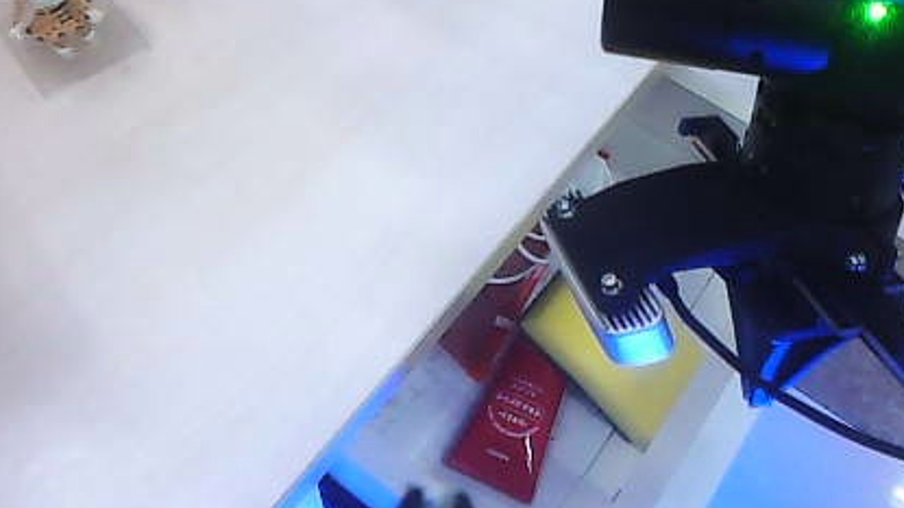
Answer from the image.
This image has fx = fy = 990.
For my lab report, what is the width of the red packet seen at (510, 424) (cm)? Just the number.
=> 4.5
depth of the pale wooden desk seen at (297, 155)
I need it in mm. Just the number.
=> 520
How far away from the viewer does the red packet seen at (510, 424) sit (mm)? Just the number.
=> 591
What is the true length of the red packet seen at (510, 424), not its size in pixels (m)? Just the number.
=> 0.081
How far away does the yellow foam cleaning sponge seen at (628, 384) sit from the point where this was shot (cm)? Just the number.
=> 59.3
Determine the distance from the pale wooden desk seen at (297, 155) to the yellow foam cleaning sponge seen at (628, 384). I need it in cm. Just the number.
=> 24.0
